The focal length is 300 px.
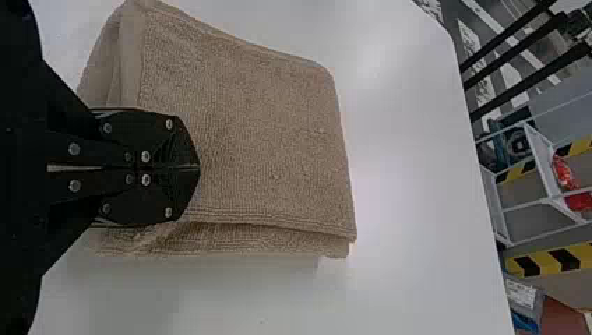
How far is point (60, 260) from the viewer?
15.9 cm

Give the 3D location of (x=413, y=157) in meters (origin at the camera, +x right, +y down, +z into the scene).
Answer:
(0.145, -0.012, 0.386)

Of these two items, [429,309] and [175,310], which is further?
[429,309]

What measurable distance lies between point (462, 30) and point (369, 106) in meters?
4.49

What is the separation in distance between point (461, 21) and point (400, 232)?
484.9 cm

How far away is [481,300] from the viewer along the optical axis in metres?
0.33

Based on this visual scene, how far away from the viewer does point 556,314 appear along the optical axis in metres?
1.93

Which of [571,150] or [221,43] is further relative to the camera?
[571,150]

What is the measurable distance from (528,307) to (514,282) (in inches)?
5.04

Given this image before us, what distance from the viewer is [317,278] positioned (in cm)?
23.5

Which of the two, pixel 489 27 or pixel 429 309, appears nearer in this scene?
pixel 429 309

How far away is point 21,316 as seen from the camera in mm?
91

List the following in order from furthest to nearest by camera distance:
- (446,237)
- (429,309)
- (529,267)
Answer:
1. (529,267)
2. (446,237)
3. (429,309)

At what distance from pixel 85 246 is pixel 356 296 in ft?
0.64

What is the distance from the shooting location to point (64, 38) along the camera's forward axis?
0.722 feet

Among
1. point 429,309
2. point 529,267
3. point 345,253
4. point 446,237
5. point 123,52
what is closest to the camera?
point 123,52

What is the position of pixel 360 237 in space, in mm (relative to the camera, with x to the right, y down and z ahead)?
(55, 66, 278)

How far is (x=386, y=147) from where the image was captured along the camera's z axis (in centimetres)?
36.4

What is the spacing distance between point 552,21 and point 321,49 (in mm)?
2215

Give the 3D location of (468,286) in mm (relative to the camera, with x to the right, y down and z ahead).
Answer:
(181, 130, 325)

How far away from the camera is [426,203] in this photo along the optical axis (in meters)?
0.35

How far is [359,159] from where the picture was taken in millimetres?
327

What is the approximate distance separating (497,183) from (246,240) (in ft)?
8.07
